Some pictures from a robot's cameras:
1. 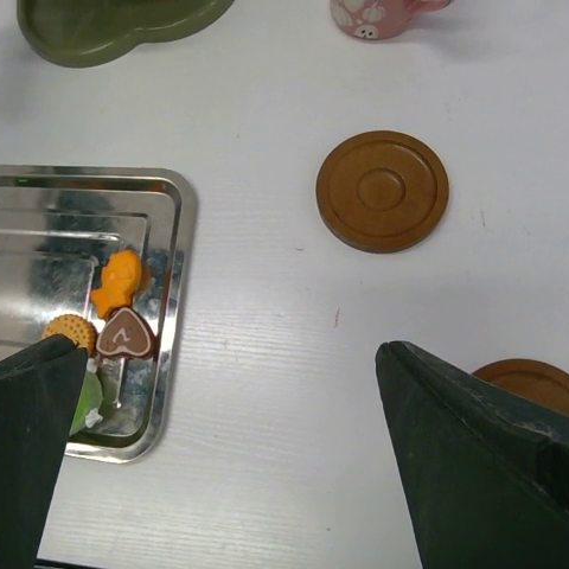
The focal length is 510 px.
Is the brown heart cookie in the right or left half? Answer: left
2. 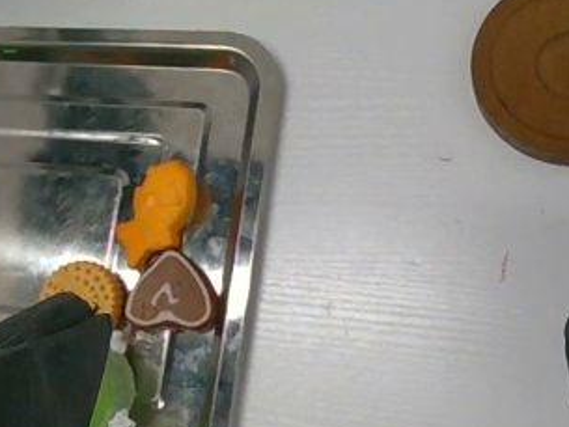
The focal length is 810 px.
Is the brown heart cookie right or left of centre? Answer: left
